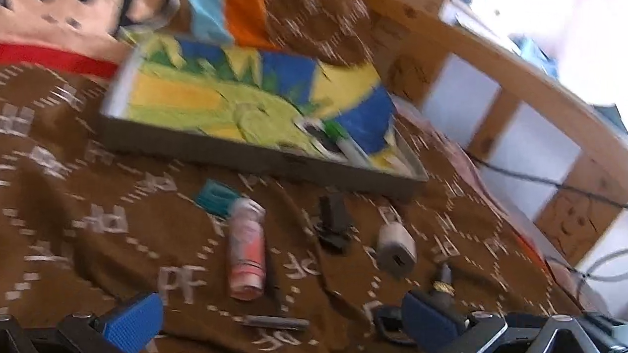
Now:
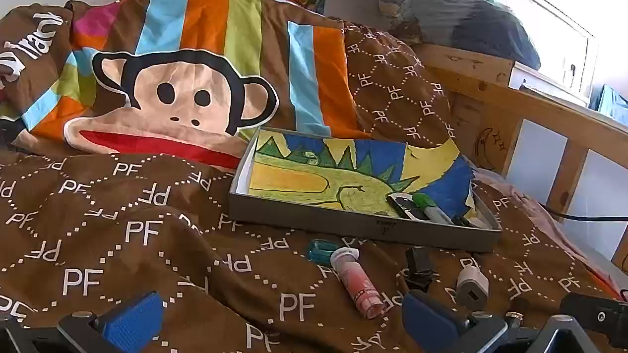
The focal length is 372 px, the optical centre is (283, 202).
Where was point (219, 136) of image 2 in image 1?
[100, 38]
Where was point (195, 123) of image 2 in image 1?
[73, 24]
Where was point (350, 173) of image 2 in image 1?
[252, 91]
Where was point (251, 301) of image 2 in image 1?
[124, 278]
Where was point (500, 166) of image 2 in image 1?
[418, 99]
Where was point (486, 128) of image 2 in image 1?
[407, 57]
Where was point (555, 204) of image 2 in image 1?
[475, 149]
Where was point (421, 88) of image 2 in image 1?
[342, 2]
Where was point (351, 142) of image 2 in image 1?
[256, 53]
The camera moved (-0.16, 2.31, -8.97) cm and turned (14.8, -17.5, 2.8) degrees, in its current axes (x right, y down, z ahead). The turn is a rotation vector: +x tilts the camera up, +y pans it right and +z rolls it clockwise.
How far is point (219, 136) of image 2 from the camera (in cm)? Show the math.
In image 1: (100, 38)
Lens distortion: too large to triangulate
Depth ≈ 61.2 cm
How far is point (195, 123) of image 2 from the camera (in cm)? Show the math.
In image 1: (73, 24)
Lens distortion: too large to triangulate
Depth ≈ 58.8 cm
